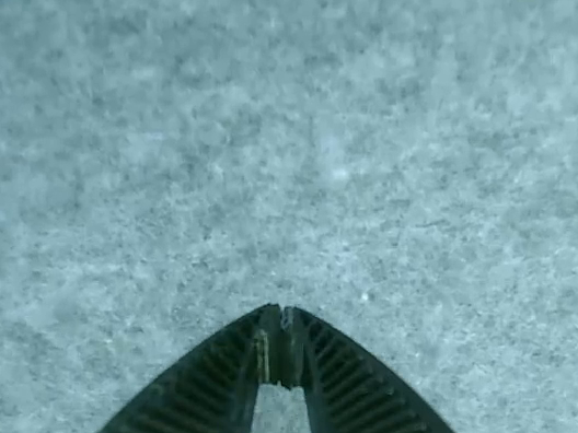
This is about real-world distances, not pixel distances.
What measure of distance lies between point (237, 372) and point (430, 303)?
0.203ft

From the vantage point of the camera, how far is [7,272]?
0.481 ft

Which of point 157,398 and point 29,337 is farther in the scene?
point 29,337

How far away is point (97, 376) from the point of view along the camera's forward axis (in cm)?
15.2

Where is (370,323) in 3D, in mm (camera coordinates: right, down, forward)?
(23, 31, 139)

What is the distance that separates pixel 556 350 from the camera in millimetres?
136

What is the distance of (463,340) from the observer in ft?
0.45

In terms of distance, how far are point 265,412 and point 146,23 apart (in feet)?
0.37

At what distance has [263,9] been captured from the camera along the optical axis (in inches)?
4.82

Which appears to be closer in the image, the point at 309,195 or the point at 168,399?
the point at 168,399

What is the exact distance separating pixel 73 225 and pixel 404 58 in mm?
99

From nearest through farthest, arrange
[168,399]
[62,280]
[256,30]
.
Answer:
[168,399], [256,30], [62,280]

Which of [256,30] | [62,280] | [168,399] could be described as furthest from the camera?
[62,280]

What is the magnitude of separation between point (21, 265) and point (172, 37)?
7.7cm

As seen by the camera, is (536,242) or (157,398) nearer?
(157,398)

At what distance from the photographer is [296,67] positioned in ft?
0.41

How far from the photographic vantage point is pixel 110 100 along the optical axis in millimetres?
132

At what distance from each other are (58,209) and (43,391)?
0.193 ft

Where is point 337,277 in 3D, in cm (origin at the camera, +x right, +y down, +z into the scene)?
(1.4, 1.7, 13.7)

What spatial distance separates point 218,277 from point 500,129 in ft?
0.28

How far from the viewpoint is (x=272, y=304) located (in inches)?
5.37

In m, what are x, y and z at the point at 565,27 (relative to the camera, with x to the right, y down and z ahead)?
(0.066, -0.045, 0.116)

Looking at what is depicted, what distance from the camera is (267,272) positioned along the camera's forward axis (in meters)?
0.14
